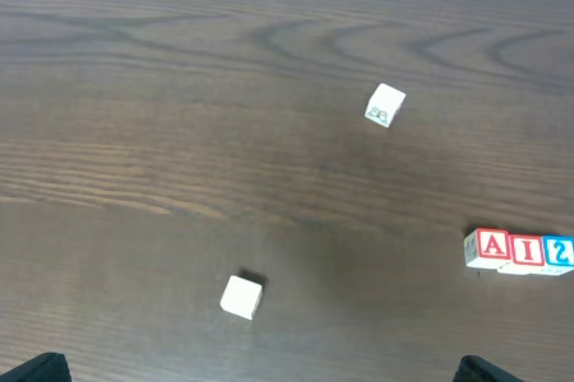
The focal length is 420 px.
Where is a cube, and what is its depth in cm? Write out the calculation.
Position in the image: (487, 254)
Endpoints: (487, 228), (487, 268)
Apparent span = 268 - 228 = 40 px
True span ≈ 3.8 cm
Distance from the camera = focal length · true span / apparent span = 420 · 3.8 / 40 = 39.9 cm
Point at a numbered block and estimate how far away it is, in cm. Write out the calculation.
Position in the image: (527, 262)
Endpoints: (521, 236), (521, 274)
Apparent span = 274 - 236 = 38 px
True span ≈ 3.7 cm
Distance from the camera = focal length · true span / apparent span = 420 · 3.7 / 38 = 40.9 cm
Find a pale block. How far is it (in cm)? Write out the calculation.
Position in the image: (244, 292)
Endpoints: (235, 313), (246, 280)
Apparent span = √((246 - 235)² + (313 - 280)²) = 35 px
True span ≈ 3.2 cm
Distance from the camera = focal length · true span / apparent span = 420 · 3.2 / 35 = 38.4 cm
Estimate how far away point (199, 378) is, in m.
0.389
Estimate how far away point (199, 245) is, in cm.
43.4
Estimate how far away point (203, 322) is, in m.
0.407
